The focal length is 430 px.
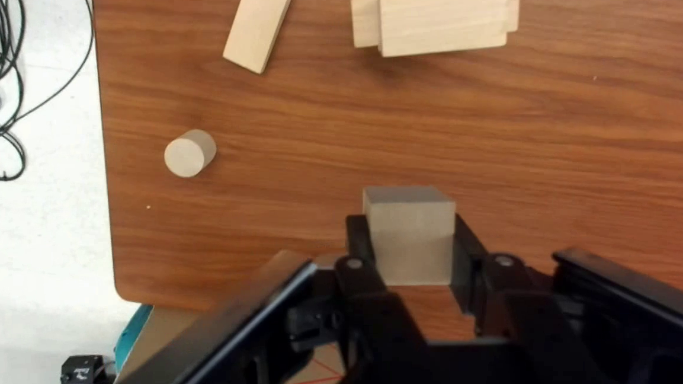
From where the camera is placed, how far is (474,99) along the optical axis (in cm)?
30.7

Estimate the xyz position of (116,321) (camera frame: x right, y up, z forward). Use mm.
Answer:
(-666, -383, 1273)

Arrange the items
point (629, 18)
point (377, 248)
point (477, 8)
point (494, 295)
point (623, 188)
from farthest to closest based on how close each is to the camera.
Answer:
point (623, 188)
point (629, 18)
point (477, 8)
point (377, 248)
point (494, 295)

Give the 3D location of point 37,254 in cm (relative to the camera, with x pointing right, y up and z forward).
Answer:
(-85.3, -17.6, 120.9)

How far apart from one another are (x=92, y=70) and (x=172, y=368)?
1.16 metres

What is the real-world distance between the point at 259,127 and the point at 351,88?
7.4 centimetres

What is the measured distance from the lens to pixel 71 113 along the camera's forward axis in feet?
3.52

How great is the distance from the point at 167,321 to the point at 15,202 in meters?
1.07

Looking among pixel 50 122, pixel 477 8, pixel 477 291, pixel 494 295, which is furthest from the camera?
pixel 50 122

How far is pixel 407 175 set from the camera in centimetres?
32.9

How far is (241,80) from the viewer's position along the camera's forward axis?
0.31 metres

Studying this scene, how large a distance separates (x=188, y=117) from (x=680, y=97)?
13.57 inches

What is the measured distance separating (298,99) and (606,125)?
0.22 meters

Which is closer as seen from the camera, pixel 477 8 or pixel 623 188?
pixel 477 8

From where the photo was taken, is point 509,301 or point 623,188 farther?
point 623,188

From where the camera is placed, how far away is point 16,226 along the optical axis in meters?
1.18

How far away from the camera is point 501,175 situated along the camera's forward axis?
1.066 feet

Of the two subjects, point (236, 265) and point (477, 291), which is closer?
point (477, 291)

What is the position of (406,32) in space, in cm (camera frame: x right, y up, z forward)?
(3.0, 7.4, 20.2)

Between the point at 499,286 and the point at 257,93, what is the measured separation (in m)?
0.24

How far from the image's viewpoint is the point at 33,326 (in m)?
1.29

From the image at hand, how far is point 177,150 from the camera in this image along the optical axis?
30.0 centimetres

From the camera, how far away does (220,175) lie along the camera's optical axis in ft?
1.10
